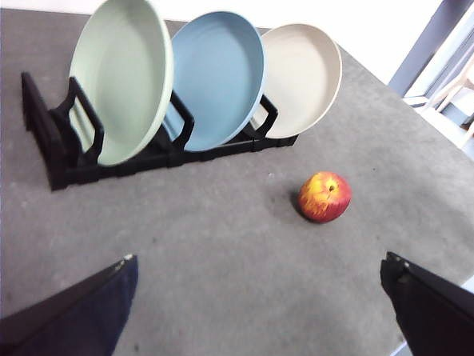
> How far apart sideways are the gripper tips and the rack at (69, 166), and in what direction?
Maybe 225 millimeters to the left.
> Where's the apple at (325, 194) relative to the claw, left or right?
Should be right.
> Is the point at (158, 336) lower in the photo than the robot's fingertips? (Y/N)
Y.
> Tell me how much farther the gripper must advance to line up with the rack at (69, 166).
298 millimeters ahead.
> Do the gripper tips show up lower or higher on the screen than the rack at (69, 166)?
The gripper tips are lower in the picture.
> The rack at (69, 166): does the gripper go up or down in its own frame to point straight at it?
To aim directly at the rack at (69, 166), the end effector must shift, in its own frame, down.
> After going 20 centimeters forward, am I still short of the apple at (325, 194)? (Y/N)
Y
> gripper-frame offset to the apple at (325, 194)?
Move 91 millimeters to the right, 110 millimeters down and 366 millimeters forward.
